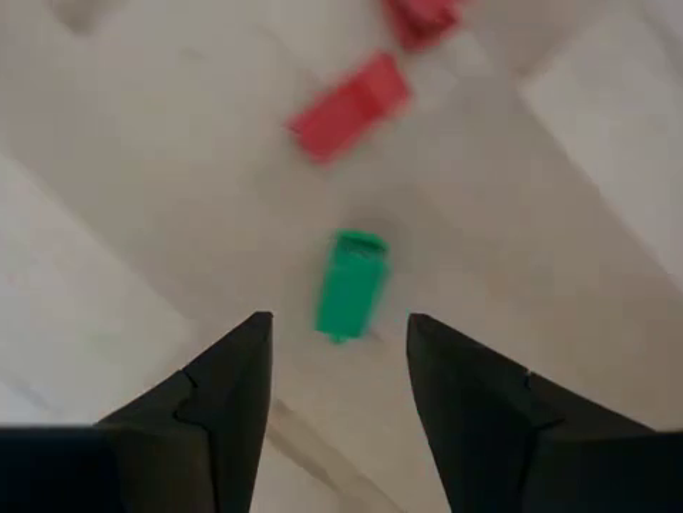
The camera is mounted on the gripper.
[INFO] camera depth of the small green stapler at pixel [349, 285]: 154 millimetres
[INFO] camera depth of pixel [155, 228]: 154 millimetres
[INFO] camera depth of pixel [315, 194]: 157 millimetres
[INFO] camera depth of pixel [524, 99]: 156 millimetres
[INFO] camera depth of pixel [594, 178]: 164 millimetres
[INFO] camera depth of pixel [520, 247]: 167 millimetres
